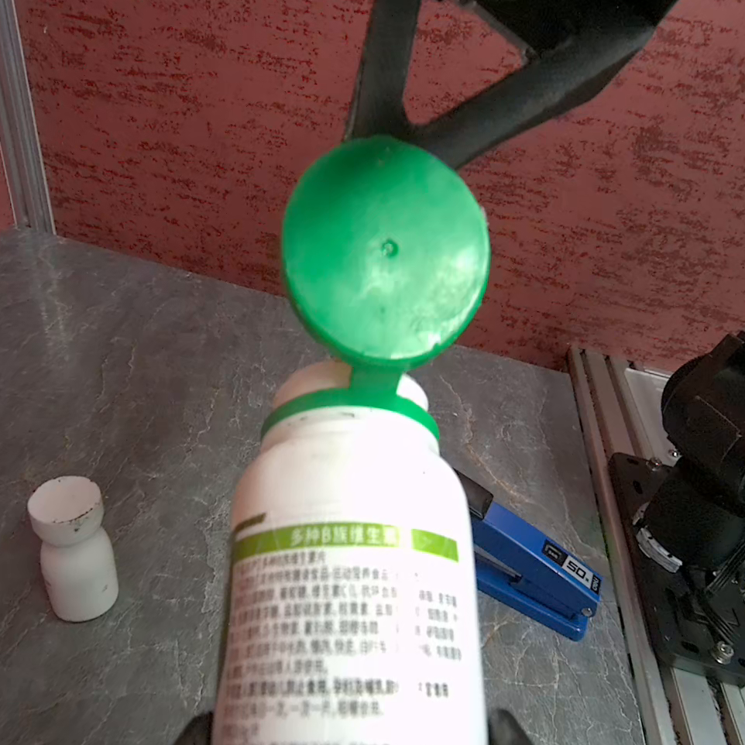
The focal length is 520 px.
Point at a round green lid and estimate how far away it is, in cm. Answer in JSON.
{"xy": [382, 227], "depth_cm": 9.8}
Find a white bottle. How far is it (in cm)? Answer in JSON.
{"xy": [77, 562], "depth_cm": 26.3}
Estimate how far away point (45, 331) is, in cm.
49.6
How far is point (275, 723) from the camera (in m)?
0.075
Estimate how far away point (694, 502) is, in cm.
34.5
